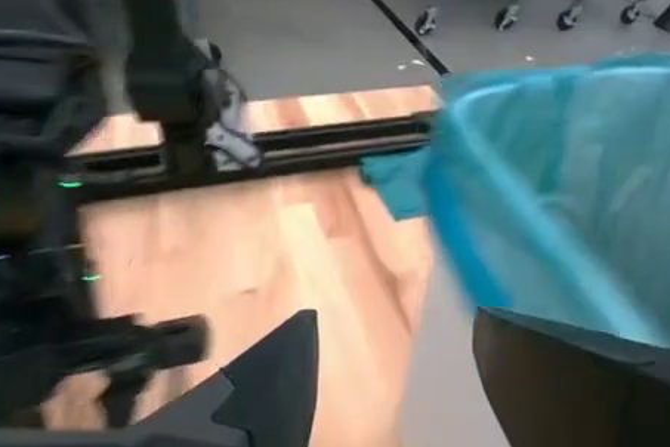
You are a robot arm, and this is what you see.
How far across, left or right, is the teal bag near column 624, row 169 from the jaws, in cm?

14.2 cm right

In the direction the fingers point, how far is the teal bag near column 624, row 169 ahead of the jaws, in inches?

roughly 6.6 in

